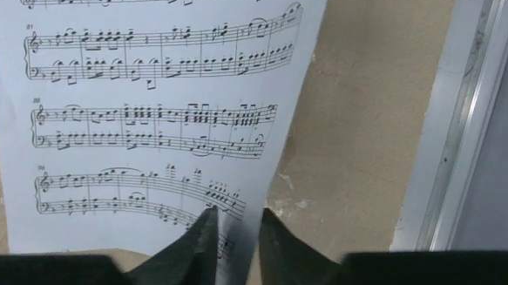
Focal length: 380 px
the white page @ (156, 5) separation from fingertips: 4.8 inches
